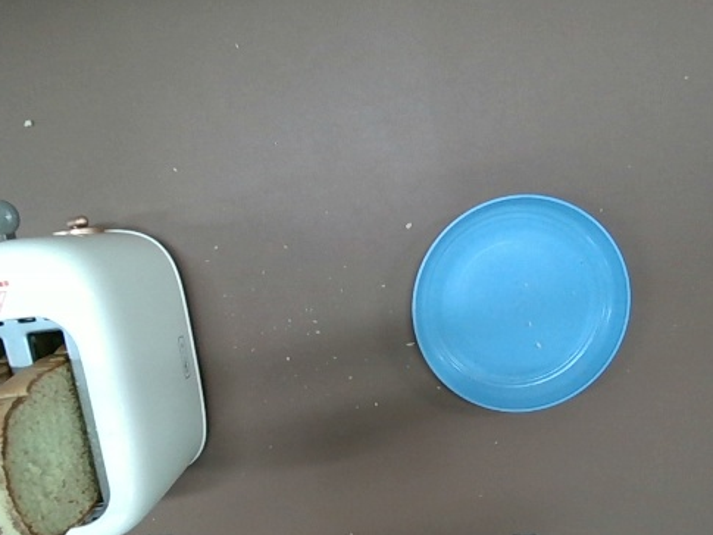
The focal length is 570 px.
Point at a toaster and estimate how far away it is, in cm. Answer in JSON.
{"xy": [93, 290], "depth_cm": 37.6}
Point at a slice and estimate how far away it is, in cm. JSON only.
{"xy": [28, 443], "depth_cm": 33.9}
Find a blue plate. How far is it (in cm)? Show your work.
Location: (521, 300)
Edge pixels: (413, 303), (629, 303)
Span in pixels = 629 - 413 = 216 px
True span: about 19.8 cm
Depth = focal length * true span / span in pixels = 570 * 19.8 / 216 = 52.2 cm
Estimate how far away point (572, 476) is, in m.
0.573
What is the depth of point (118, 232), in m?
0.494
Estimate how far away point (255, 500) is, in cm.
57.3
